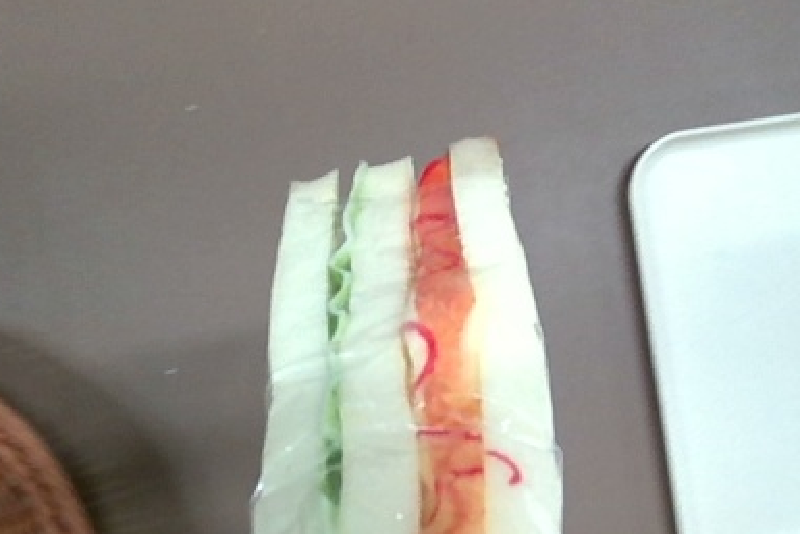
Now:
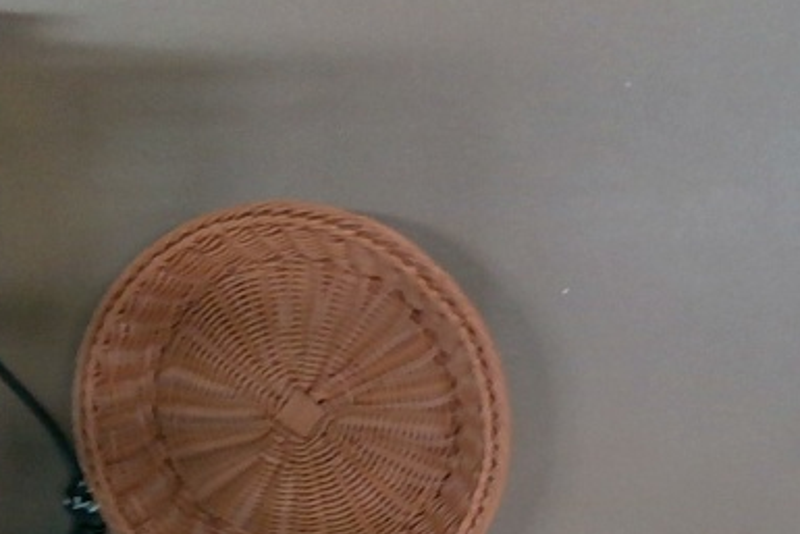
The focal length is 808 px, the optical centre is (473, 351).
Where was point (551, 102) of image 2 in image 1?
[103, 144]
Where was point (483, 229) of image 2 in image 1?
[49, 314]
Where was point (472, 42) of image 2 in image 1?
out of view
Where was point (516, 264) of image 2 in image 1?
[101, 350]
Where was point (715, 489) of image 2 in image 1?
out of view
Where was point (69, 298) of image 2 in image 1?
out of view
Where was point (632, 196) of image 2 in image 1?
[228, 239]
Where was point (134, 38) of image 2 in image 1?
out of view
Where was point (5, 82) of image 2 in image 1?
out of view
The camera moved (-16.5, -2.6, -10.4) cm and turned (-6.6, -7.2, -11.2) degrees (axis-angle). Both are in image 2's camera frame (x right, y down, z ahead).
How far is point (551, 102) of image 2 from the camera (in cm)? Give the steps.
In image 1: (103, 144)
Lens distortion: small
Corrected for the turn = (103, 144) rotated by (6.6, 7.2, 11.2) degrees = (262, -5)
Parallax in x = 262 - 551 = -289 px
Pixels from centre = 262 - 473 = -211 px
Depth = (focal length * move right - pixels from centre * move ahead) / parallax = (808 * (-16.5) - (-211) * (-10.4)) / (-289) = (-13332 - 2194.4) / (-289) = -15526.4 / (-289) = 53.7 cm
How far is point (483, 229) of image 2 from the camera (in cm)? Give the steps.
In image 1: (49, 314)
Lens distortion: small
Corrected for the turn = (49, 314) rotated by (6.6, 7.2, 11.2) degrees = (188, 155)
Parallax in x = 188 - 483 = -295 px
Pixels from centre = 188 - 473 = -285 px
Depth = (focal length * move right - pixels from centre * move ahead) / parallax = (808 * (-16.5) - (-285) * (-10.4)) / (-295) = (-13332 - 2964) / (-295) = -16296 / (-295) = 55.2 cm
